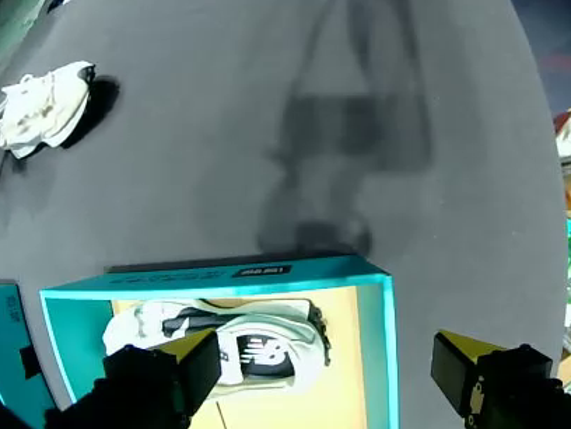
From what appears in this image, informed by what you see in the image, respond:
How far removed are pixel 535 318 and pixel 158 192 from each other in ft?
1.984

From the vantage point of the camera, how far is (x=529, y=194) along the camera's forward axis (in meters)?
0.338

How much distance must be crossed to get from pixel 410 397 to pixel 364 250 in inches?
9.22

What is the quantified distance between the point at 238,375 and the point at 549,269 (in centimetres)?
48.3

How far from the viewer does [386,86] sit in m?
0.359

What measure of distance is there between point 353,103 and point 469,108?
0.175 m

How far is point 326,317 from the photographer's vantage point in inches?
13.83

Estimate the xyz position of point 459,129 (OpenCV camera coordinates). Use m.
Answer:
(0.237, -0.123, 0.350)

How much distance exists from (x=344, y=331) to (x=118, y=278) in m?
0.297

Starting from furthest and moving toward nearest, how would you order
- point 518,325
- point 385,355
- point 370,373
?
point 518,325, point 370,373, point 385,355

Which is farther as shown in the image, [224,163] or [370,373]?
[224,163]

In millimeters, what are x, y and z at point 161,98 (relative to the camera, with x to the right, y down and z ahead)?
(-186, -166, 383)

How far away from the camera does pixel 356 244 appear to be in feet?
1.169

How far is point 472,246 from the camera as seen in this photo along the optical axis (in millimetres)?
343

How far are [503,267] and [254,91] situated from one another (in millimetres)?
429

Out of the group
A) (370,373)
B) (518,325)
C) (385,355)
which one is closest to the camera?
(385,355)

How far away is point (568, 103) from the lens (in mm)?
1036

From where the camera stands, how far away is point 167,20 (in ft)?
1.275

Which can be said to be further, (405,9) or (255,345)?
(405,9)

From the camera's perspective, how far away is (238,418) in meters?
0.352

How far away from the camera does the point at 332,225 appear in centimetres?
35.9

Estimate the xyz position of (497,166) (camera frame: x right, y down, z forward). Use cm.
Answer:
(30.0, -7.5, 34.4)

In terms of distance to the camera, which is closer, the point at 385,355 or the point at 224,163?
the point at 385,355
